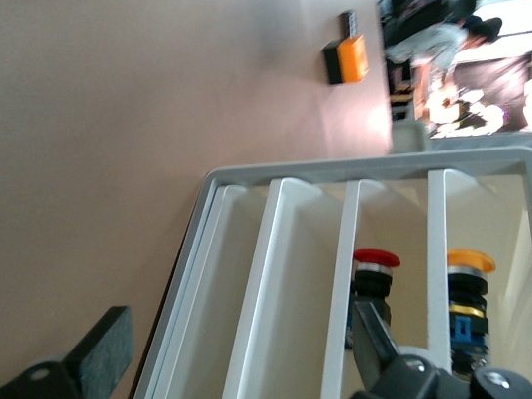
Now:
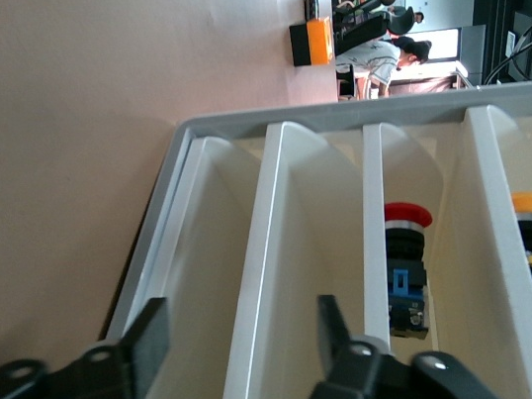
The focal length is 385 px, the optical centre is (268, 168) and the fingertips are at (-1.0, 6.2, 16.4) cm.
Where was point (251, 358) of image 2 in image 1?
[244, 369]
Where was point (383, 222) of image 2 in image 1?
[350, 268]
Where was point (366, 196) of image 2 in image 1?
[340, 245]
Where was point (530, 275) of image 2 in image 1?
[448, 321]
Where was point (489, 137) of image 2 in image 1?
[440, 199]
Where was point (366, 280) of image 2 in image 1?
[331, 316]
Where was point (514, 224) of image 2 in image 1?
[444, 278]
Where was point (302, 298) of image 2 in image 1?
[304, 312]
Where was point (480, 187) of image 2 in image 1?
[426, 243]
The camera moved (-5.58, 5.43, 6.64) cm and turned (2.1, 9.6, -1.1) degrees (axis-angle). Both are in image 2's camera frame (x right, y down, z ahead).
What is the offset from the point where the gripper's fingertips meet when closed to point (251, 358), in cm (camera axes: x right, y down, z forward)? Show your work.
Same point in image 1: (244, 369)
Lens distortion: small
Corrected for the turn = (244, 369) rotated by (-2.1, -9.6, 1.1) degrees = (173, 392)
Shift in x = 173 - 251 = -78 px
Pixels from centre = 173 - 268 = -95 px
Depth = (focal length × move right - pixels from centre × move ahead) / shift = (385 × (-5.58) - (-95) × 6.64) / (-78) = (-2148.3 - (-630.8)) / (-78) = -1517.5 / (-78) = 19.5 cm
Right of the camera = (x - centre x) × depth / focal length = (251 - 268) × 19.5 / 385 = -0.9 cm
Down from the camera = (y - centre y) × depth / focal length = (358 - 168) × 19.5 / 385 = 9.6 cm
From the fingertips = (right, down, depth) - fingertips = (-0.9, 9.6, 19.5) - (-1.0, 6.2, 16.4) = (0.1, 3.4, 3.1) cm
Between the fingers? no
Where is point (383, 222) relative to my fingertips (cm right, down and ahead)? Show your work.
Same point in image 1: (350, 268)
Lens distortion: small
Corrected for the turn = (350, 268) rotated by (-2.1, -9.6, 1.1) degrees = (283, 282)
Shift in x = 283 - 383 = -100 px
Pixels from centre = 283 - 268 = 15 px
Depth = (focal length × move right - pixels from centre × move ahead) / shift = (385 × (-5.58) - 15 × 6.64) / (-100) = (-2148.3 - 99.6) / (-100) = -2247.9 / (-100) = 22.5 cm
Right of the camera = (x - centre x) × depth / focal length = (383 - 268) × 22.5 / 385 = 6.7 cm
Down from the camera = (y - centre y) × depth / focal length = (222 - 168) × 22.5 / 385 = 3.2 cm
From the fingertips = (right, down, depth) - fingertips = (6.7, 3.2, 22.5) - (-1.0, 6.2, 16.4) = (7.7, -3.0, 6.1) cm
Between the fingers? no
